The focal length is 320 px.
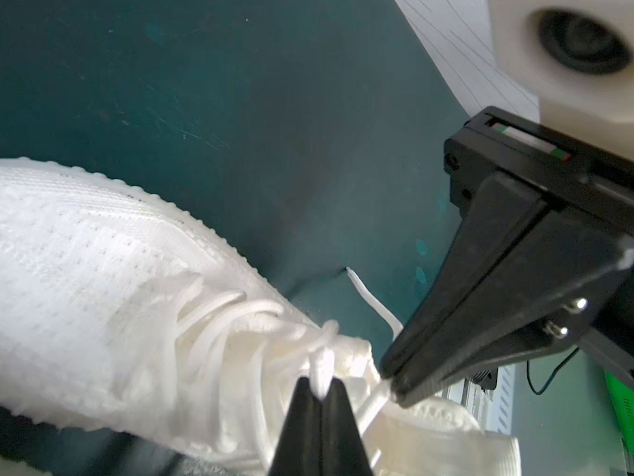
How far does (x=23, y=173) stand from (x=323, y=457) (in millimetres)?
132

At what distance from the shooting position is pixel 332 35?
315mm

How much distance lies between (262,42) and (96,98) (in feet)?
0.45

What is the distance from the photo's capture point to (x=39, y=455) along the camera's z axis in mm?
127

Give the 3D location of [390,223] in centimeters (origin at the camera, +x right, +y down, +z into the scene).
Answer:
(7.0, -1.4, 30.0)

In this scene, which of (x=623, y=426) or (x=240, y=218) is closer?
(x=240, y=218)

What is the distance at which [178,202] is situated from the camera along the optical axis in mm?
180

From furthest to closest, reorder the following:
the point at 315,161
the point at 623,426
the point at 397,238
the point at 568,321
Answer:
1. the point at 623,426
2. the point at 397,238
3. the point at 315,161
4. the point at 568,321

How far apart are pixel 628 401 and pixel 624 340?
0.63m

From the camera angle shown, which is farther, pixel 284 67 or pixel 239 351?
pixel 284 67

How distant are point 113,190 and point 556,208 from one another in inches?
6.55

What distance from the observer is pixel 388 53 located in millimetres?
384

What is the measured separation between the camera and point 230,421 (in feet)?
0.37

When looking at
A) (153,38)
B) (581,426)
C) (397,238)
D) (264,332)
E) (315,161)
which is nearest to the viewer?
(264,332)

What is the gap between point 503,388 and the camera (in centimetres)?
35.8

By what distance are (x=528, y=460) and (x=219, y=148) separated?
1.410 feet

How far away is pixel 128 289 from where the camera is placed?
0.12 meters

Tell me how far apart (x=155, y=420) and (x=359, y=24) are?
394mm

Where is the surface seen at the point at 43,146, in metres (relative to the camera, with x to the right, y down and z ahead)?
(-0.127, -0.041, 0.147)

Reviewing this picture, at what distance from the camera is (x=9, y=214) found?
10.6 cm

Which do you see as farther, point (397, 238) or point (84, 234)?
point (397, 238)

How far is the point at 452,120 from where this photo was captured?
0.46 m

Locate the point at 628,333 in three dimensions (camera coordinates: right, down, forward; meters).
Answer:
(0.107, 0.030, 0.109)
